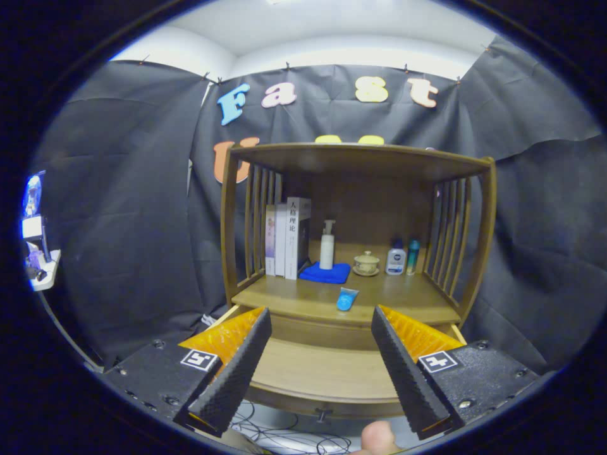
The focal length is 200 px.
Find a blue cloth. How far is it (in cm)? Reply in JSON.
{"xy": [319, 275], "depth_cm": 58.5}
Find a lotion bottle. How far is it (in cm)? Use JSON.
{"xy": [328, 239], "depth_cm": 66.4}
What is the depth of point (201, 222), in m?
1.070
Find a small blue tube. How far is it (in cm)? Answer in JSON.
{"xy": [348, 294], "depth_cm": 43.9}
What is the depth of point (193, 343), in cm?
7.1
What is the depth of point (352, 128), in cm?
97.1
